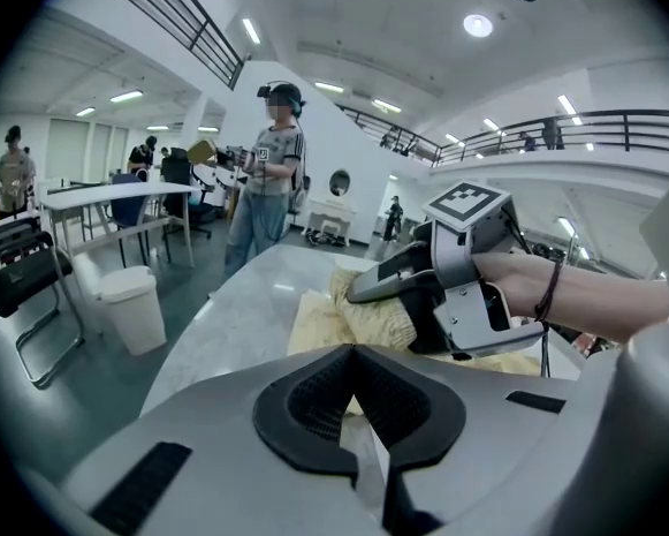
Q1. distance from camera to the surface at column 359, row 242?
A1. The depth is 4.176 meters.

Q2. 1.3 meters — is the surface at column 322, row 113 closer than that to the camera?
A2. no

